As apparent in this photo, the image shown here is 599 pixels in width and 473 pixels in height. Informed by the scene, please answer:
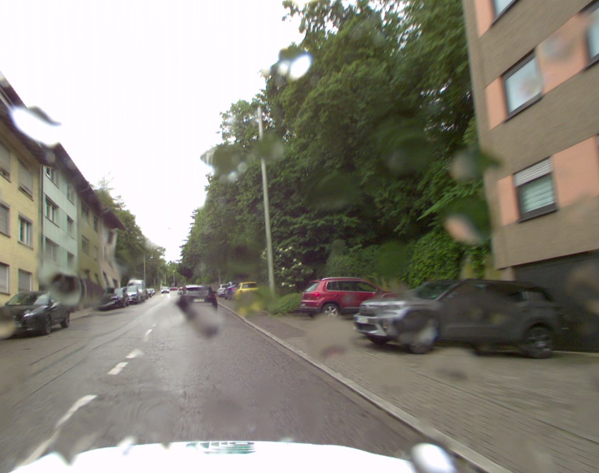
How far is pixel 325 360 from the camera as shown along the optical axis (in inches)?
324

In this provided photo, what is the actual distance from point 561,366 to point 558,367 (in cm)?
26

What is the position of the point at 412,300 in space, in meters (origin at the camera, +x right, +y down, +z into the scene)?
(2.21, 1.34, 9.29)

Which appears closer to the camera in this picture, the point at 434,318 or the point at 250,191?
the point at 434,318

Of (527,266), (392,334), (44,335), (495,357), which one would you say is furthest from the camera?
(44,335)

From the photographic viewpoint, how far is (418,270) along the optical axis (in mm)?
19971

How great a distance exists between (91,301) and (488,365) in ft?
107

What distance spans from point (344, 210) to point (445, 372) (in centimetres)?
1624

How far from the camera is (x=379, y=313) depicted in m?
9.22

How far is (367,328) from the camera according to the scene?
9396 millimetres

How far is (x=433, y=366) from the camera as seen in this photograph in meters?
7.57

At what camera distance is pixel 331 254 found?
21.0 m

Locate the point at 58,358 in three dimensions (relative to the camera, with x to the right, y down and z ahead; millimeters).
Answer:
(-5245, 2615, 8219)

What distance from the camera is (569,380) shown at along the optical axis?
7.04m

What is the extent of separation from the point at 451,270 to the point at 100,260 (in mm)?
31766

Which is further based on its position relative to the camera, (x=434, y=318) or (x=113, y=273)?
(x=113, y=273)

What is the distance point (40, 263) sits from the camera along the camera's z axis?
71.0ft

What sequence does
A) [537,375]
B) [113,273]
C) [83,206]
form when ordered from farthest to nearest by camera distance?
[113,273] > [83,206] > [537,375]

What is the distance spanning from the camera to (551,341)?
32.5 ft

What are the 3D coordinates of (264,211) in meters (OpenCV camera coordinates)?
(-2.01, -1.23, 22.35)

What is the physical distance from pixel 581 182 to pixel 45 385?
11446mm

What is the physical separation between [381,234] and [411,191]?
9.16 feet

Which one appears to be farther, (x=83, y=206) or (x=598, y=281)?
(x=83, y=206)
